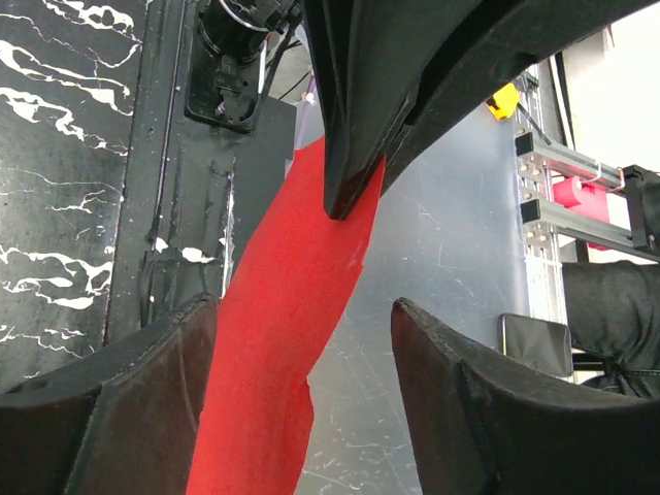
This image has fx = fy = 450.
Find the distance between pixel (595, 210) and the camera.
30.3 inches
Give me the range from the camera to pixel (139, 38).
15.9 inches
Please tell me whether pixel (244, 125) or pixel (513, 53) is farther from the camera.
pixel (244, 125)
